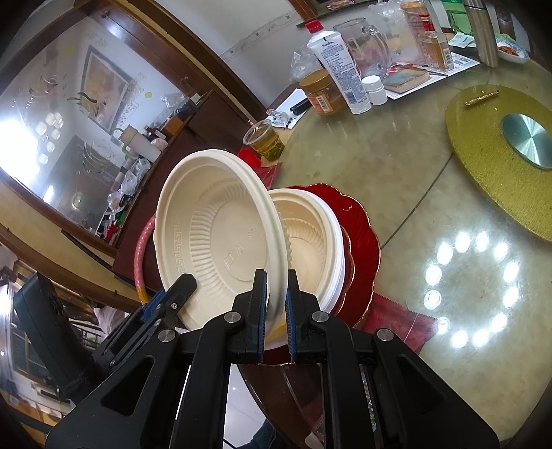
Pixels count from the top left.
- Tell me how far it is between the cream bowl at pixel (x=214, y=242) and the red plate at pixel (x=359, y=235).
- about 13.5 centimetres
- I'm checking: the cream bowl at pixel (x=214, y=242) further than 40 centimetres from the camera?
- nope
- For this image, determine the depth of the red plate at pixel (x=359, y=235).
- about 18.7 centimetres
